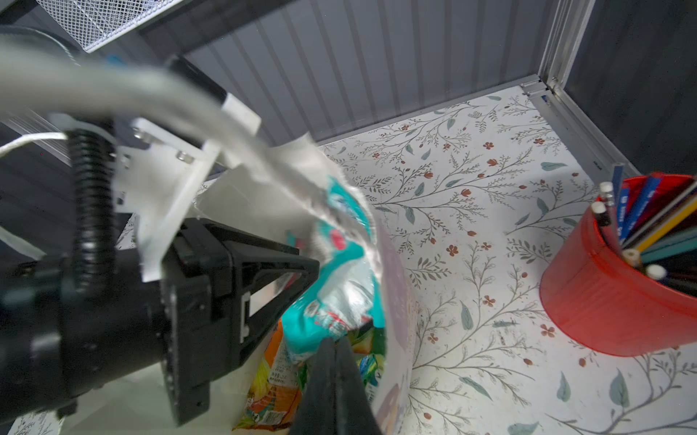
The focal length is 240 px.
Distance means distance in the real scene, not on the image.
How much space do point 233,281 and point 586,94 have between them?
66.0 centimetres

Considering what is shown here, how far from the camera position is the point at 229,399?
205 millimetres

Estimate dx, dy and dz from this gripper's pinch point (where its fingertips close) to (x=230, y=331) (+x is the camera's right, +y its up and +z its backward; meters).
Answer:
(-0.053, -0.007, -0.031)

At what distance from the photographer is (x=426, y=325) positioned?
0.33 m

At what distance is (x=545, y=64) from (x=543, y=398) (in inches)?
22.50

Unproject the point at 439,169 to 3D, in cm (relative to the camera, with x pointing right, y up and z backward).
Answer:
(19.6, 7.6, -46.1)

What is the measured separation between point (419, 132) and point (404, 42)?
16.7 cm

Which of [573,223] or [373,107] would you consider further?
[373,107]

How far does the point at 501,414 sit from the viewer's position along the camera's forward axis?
26.4 centimetres

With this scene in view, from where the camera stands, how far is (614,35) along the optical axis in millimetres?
379

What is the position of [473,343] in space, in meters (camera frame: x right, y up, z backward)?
(0.173, -0.154, -0.305)

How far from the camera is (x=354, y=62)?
1.693 ft

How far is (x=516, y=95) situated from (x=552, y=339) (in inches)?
16.88

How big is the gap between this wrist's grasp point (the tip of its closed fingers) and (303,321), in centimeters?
14.0

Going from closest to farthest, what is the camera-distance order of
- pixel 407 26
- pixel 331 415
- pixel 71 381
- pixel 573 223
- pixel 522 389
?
pixel 331 415
pixel 71 381
pixel 522 389
pixel 573 223
pixel 407 26

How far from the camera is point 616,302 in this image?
0.20 metres

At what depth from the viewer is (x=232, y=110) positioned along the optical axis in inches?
4.80

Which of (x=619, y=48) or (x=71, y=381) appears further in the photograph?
(x=619, y=48)

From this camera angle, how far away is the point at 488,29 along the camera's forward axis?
468 millimetres

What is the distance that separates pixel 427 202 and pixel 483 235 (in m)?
0.10

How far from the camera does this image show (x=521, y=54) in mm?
500

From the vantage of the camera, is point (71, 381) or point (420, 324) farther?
point (420, 324)

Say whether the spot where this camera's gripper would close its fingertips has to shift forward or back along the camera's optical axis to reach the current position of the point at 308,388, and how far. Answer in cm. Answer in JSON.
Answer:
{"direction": "back", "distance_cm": 2.6}

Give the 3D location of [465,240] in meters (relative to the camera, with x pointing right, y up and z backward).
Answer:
(0.201, -0.041, -0.375)

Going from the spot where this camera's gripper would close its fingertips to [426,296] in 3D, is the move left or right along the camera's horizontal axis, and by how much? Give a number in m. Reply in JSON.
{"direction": "right", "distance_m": 0.132}

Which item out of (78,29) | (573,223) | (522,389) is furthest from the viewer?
(78,29)

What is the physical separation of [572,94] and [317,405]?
0.70 metres
